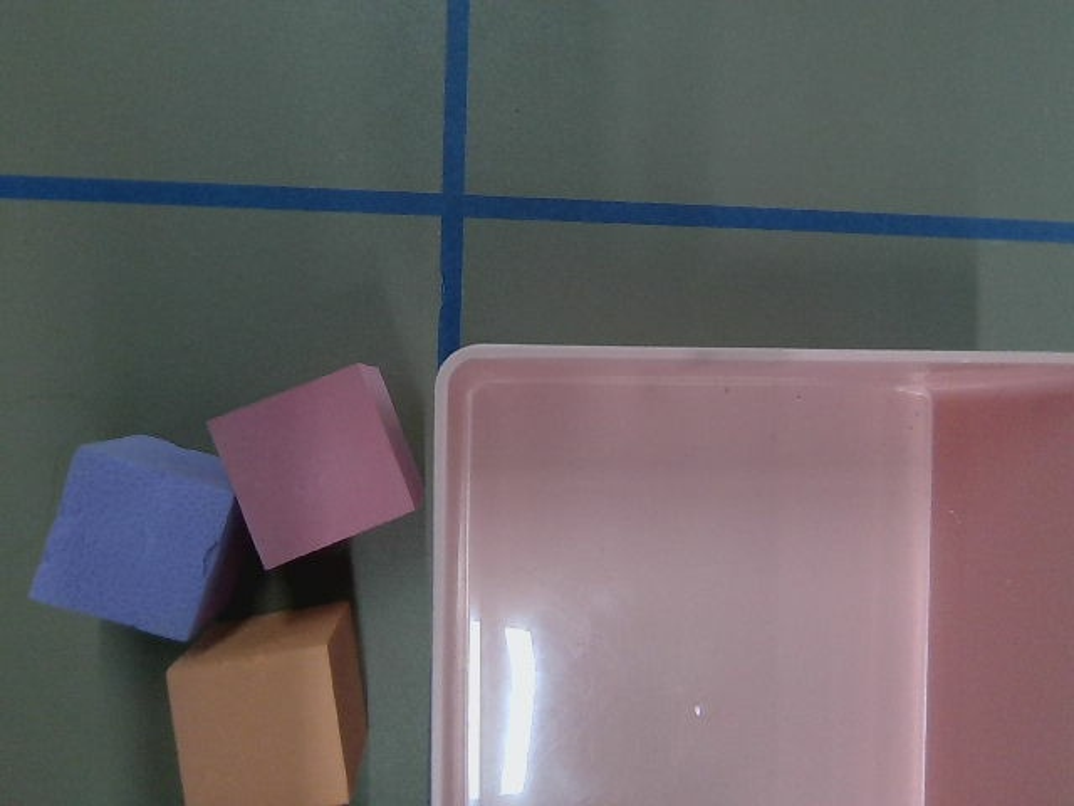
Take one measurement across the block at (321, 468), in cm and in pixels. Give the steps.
Real size ≈ 5.9 cm
Opposite edges: (290, 390), (347, 535)
Size in the image = √((347 − 290)² + (535 − 390)²) = 156 px
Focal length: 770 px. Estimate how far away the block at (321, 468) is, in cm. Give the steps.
Distance = focal length × real size ÷ size in the image = 770 × 5.9 ÷ 156 = 29.1 cm
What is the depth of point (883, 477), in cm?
36.9
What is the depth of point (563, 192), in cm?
35.5
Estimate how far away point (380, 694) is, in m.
0.352
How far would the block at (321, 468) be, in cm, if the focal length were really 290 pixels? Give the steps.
Distance = focal length × real size ÷ size in the image = 290 × 5.9 ÷ 156 = 11.0 cm
